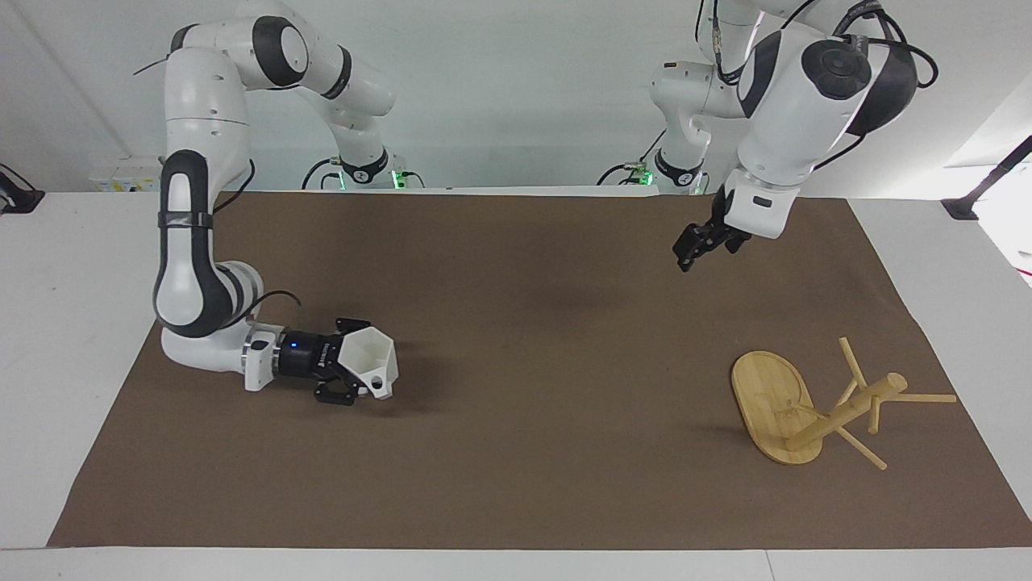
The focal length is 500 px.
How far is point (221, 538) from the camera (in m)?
0.781
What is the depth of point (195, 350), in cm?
76.0
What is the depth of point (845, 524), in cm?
81.3
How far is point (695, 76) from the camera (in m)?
1.098
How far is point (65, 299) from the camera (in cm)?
103.3
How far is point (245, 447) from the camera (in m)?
0.866
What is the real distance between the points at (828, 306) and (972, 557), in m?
0.482
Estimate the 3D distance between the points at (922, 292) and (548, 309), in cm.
83.6
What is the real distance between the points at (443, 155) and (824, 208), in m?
1.292
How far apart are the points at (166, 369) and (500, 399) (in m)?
0.641
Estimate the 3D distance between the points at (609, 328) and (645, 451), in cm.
25.5
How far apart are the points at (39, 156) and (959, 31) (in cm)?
320.2
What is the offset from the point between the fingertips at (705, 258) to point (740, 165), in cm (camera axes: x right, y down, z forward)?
-3.1, -9.8, -18.8
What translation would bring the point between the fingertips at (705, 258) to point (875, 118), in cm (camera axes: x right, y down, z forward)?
11.0, -14.5, -21.4
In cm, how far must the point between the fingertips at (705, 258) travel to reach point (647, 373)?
28.7
